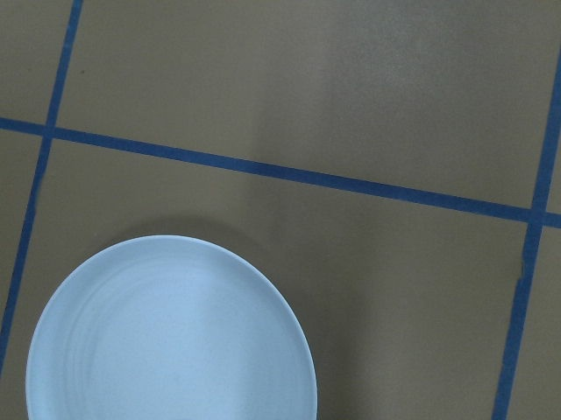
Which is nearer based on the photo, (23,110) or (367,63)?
(367,63)

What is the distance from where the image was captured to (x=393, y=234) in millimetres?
307

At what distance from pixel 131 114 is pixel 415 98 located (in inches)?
9.19

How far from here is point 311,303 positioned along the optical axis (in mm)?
315

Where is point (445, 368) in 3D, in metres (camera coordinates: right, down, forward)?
(0.120, 0.118, 0.296)

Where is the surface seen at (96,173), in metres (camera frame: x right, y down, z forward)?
(-0.158, -0.030, 0.347)

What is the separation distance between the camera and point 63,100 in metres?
0.355

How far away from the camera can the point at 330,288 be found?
31.3cm

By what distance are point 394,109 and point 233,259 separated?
167mm

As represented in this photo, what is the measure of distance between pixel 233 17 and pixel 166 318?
253 mm

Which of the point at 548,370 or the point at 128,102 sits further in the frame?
the point at 128,102

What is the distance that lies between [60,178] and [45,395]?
17.9 centimetres

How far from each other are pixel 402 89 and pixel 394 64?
0.84 inches

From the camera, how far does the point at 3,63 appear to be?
367 millimetres

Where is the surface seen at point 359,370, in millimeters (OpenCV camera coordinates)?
(59, 123, 306)

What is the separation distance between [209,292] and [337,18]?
0.789 feet

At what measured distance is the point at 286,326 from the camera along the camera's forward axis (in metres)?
0.299

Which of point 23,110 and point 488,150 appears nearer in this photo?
point 488,150

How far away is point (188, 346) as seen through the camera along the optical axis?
1.062ft

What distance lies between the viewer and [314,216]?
0.317m

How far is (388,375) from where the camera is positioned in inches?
11.92
